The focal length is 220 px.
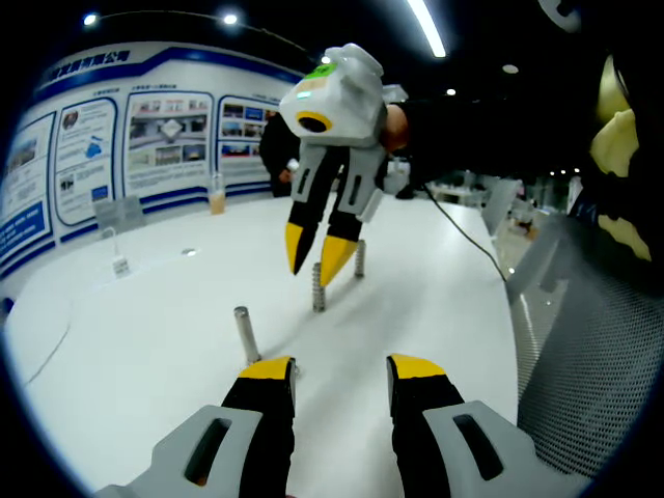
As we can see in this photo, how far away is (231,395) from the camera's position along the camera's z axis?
62mm

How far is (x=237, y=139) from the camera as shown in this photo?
1980mm

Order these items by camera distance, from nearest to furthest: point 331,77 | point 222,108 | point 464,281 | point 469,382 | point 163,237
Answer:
point 331,77 < point 469,382 < point 464,281 < point 163,237 < point 222,108

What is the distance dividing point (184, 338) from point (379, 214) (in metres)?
0.789

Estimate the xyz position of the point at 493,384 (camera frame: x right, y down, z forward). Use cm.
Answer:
(14.1, 11.7, 13.6)

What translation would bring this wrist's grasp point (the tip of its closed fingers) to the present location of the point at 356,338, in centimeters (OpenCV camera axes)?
(1.6, 2.5, 9.3)

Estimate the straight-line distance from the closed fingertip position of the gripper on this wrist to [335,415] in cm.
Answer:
5.8

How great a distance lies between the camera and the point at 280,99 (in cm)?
224.4

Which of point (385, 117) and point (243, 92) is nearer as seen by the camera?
point (385, 117)

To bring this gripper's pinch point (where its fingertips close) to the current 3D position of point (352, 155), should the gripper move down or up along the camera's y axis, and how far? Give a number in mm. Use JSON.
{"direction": "up", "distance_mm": 144}

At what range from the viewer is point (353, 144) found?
0.168 m

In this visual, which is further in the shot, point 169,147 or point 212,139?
point 212,139

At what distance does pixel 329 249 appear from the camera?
0.606ft

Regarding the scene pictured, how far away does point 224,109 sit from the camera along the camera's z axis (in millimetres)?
1720

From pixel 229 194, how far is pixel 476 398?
249.1cm

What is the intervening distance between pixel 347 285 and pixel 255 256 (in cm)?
19.5

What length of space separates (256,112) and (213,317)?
2637mm

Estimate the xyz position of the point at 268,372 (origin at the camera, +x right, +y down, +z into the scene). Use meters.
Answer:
(-0.031, 0.054, 0.086)

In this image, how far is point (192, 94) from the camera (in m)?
1.357

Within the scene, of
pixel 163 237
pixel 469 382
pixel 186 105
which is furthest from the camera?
pixel 186 105

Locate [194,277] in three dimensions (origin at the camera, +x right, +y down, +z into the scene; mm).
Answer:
(-235, 37, 308)

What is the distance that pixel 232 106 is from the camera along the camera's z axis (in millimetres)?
1779

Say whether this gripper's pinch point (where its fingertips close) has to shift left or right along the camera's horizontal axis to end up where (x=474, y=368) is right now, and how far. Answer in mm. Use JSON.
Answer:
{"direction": "right", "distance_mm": 126}

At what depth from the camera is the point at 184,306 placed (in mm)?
232

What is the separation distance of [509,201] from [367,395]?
1.103m

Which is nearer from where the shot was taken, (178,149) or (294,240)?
(294,240)

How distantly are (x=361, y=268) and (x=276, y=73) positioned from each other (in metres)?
3.009
